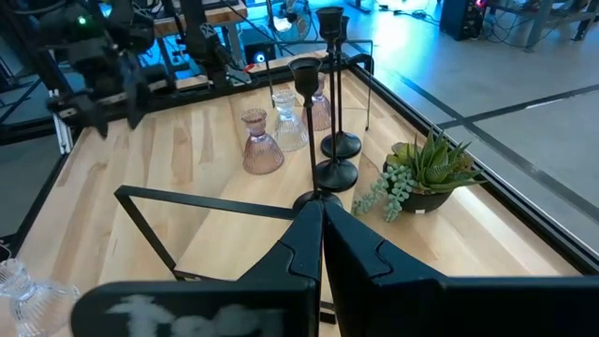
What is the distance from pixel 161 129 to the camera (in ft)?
2.36

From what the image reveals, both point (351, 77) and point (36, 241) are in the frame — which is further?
point (351, 77)

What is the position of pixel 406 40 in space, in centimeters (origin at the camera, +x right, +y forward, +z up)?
(121.4, 336.4, 142.4)

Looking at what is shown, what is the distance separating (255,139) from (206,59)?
40.1 centimetres

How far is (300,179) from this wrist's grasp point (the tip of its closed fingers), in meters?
0.36

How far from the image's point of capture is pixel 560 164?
166.9cm

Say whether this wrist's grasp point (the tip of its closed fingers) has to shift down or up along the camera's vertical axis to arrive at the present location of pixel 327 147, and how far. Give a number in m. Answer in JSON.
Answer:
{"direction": "up", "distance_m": 0.054}

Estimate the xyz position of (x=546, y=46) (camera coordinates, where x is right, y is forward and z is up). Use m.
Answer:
(2.361, 2.859, 1.163)

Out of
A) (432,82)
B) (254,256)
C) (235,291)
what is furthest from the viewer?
(432,82)

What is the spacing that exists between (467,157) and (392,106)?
33.4cm

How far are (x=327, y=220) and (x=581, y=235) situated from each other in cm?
177.6

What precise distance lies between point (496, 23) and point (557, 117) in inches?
71.89

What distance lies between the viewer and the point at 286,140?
52.5 cm

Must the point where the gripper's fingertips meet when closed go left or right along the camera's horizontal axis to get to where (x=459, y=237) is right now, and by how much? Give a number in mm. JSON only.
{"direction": "right", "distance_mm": 210}

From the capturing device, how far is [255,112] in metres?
0.46

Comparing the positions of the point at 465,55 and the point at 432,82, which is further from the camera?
the point at 465,55

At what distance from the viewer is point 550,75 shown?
2432 mm

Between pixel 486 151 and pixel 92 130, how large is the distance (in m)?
1.96

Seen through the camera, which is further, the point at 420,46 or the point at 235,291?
the point at 420,46

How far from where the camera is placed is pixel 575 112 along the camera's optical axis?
6.606ft

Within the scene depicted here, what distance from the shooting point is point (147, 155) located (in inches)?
25.30

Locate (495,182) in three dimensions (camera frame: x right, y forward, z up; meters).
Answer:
(0.304, 0.463, -0.020)

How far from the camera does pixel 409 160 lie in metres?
0.42

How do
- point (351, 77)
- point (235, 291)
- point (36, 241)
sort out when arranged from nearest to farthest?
point (235, 291)
point (36, 241)
point (351, 77)

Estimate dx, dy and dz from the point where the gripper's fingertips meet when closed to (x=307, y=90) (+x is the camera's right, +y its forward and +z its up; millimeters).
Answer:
(2, 268, 116)

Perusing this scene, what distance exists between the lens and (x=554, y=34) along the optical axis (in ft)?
9.99

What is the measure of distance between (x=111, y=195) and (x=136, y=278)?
0.688 ft
